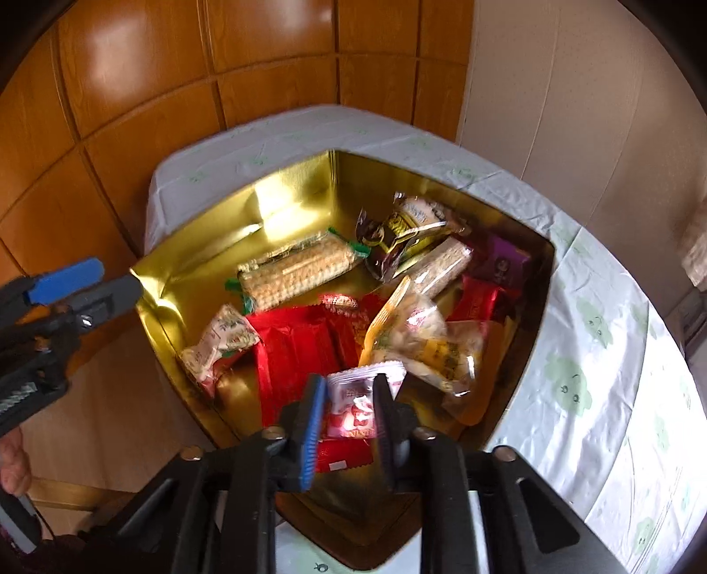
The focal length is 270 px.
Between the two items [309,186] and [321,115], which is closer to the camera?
[309,186]

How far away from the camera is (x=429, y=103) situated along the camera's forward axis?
89.8cm

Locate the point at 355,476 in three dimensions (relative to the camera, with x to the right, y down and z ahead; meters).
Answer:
(0.005, 0.099, 0.139)

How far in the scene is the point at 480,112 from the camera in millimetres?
955

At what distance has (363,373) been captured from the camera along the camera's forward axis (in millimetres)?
123

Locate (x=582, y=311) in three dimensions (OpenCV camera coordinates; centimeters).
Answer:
(24.0, 0.3, 20.2)

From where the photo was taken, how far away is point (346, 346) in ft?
0.564

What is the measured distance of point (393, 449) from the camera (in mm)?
71

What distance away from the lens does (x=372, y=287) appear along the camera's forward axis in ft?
0.734

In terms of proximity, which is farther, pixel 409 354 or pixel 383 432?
pixel 409 354

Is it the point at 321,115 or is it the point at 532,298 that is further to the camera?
the point at 321,115

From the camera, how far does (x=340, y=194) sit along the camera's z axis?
0.309 metres

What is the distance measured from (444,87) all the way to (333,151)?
3.546 feet

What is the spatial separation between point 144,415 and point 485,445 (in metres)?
0.944

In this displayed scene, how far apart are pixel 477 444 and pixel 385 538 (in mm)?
70

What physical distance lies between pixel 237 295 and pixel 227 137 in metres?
0.500

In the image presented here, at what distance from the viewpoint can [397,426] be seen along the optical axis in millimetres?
79
